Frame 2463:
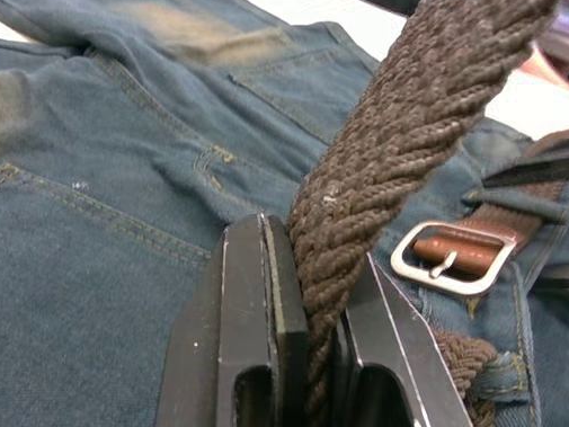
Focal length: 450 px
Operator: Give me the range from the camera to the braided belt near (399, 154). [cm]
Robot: About 6.5 cm
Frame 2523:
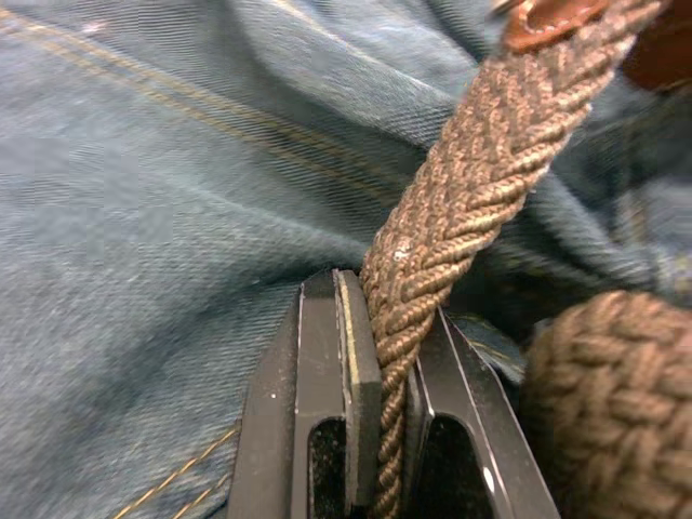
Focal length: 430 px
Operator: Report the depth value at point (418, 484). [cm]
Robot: About 6.3 cm
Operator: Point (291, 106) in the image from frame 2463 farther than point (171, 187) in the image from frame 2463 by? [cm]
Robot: About 9.9 cm
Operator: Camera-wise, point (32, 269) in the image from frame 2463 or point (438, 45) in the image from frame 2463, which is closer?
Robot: Point (438, 45) in the image from frame 2463
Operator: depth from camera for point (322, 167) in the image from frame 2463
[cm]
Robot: About 7.8 cm
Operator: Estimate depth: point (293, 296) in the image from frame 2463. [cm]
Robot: About 6.5 cm
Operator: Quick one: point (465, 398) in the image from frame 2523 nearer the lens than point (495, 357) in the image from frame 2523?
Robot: Yes
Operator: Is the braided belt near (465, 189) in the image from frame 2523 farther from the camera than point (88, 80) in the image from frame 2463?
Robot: No
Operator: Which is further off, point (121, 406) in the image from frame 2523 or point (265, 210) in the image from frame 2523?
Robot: Point (265, 210) in the image from frame 2523
